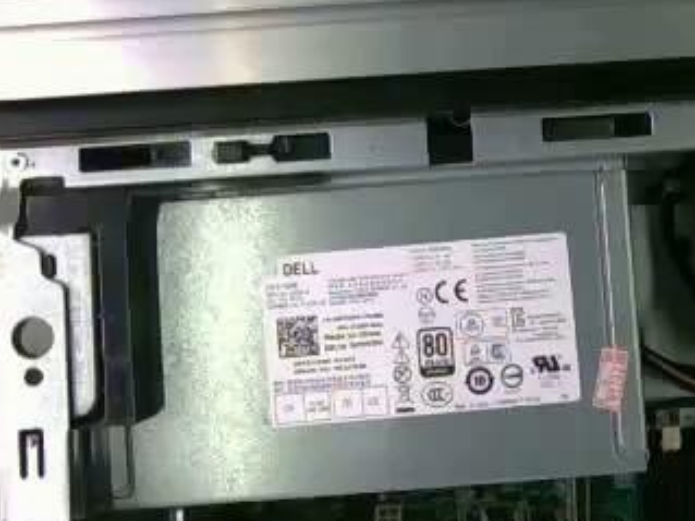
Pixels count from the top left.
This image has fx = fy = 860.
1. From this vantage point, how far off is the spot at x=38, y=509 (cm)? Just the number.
21
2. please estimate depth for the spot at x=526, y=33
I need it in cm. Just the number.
37
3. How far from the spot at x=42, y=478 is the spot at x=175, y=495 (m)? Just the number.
0.03
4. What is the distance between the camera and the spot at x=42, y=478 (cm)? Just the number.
21
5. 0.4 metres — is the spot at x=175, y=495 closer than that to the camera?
Yes
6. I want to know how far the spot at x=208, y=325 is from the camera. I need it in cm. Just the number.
22
